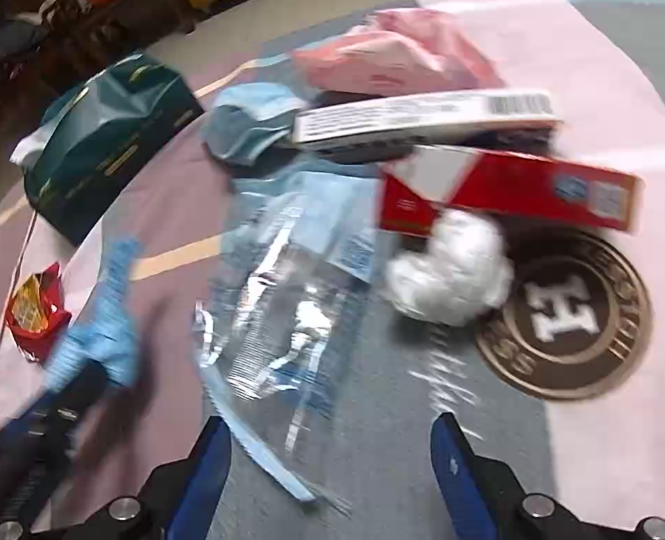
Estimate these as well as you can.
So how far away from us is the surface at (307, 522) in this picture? 5.9 in
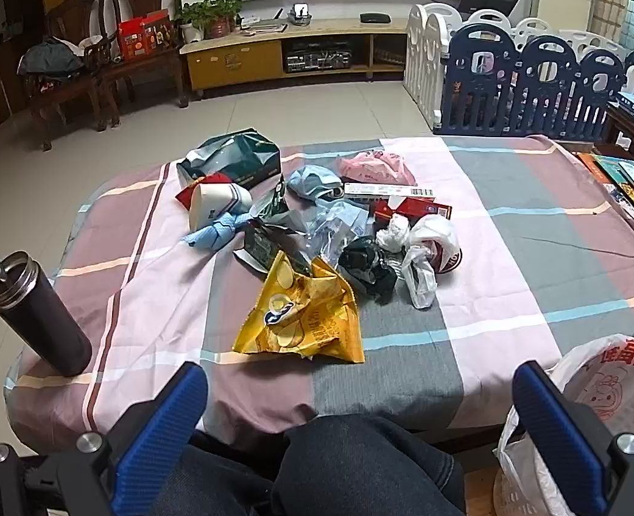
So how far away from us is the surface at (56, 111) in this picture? 92.6 in
